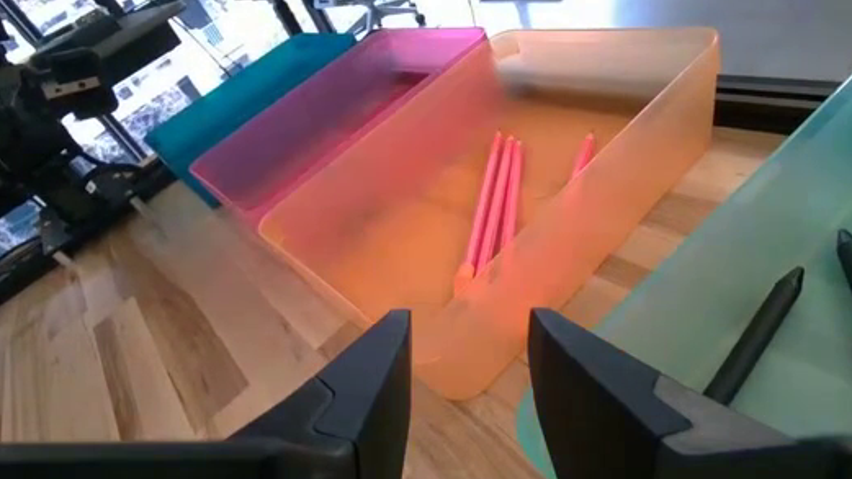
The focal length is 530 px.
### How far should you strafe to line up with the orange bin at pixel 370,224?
My estimate is 0.054 m left.

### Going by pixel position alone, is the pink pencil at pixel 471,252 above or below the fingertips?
The pink pencil at pixel 471,252 appears above the fingertips in the image.

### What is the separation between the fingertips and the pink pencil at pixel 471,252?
Estimated at 0.231 m.

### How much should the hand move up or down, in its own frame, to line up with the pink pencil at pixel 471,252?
Go 0.071 m down.

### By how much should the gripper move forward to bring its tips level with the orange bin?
0.300 m along the approach axis.

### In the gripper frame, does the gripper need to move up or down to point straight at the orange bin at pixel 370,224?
It's down.

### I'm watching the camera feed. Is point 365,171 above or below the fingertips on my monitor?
In the picture, point 365,171 is above the fingertips.

